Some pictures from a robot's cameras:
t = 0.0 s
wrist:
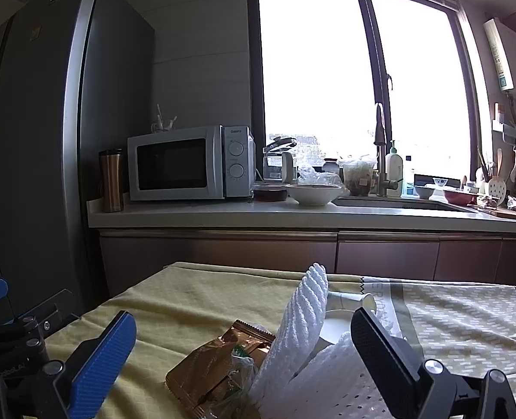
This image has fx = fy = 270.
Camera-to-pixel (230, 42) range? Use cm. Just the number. 115.1
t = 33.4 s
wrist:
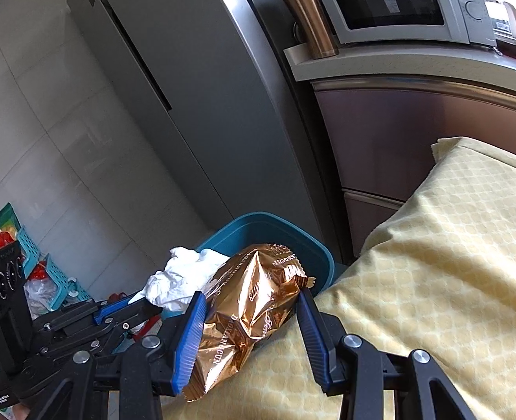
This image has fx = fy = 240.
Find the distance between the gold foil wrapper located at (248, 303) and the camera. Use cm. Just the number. 11.5
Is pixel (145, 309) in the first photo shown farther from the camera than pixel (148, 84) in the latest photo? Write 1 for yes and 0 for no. 0
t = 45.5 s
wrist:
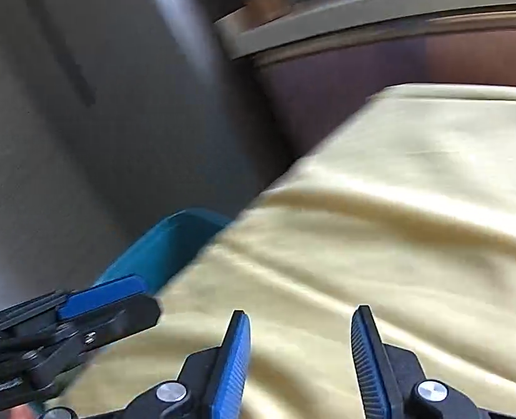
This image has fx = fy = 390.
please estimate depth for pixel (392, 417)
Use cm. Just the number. 6.9
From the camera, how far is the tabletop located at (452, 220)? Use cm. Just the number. 20.9
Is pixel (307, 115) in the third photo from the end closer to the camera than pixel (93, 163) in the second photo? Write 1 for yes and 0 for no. 0
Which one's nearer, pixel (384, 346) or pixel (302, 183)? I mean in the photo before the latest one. pixel (384, 346)
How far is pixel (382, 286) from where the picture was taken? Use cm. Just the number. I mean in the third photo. 20.5
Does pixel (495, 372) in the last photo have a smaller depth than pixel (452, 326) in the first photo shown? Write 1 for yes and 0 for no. 1
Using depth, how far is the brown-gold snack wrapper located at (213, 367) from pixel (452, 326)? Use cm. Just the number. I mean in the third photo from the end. 31.3
